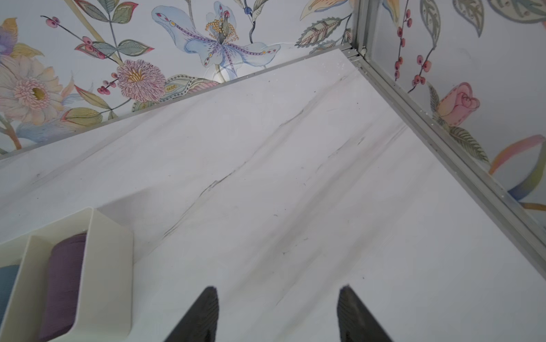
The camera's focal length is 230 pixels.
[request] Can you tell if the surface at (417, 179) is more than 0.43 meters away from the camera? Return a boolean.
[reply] False
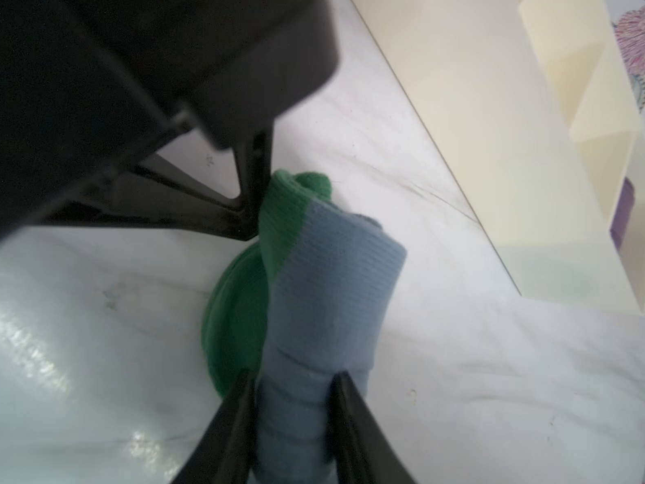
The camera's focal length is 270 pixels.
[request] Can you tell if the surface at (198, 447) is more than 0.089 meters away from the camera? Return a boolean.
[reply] False
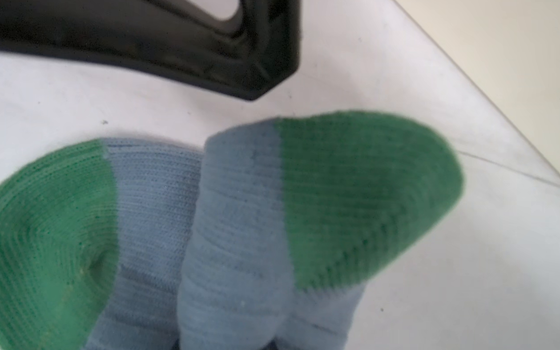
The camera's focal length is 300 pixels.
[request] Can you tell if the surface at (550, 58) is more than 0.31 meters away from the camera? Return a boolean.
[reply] False
